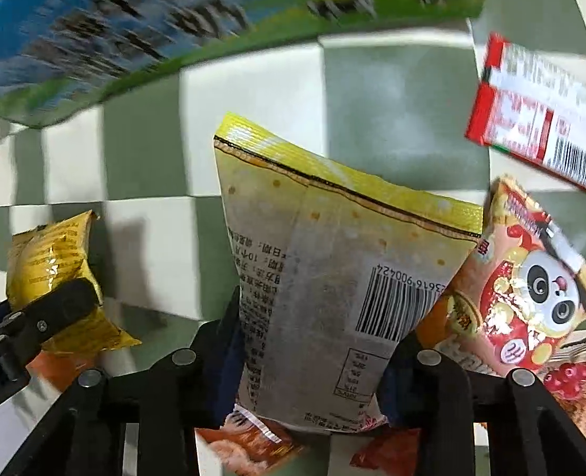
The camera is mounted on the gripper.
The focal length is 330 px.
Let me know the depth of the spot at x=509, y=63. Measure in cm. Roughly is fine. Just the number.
13
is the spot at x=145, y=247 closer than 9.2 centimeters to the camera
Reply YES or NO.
NO.
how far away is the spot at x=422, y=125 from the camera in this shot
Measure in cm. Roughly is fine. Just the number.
15
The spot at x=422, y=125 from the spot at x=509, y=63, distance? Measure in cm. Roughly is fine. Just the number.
7
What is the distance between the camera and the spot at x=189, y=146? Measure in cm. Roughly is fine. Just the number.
19
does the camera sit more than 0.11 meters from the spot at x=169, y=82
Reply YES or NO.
YES.
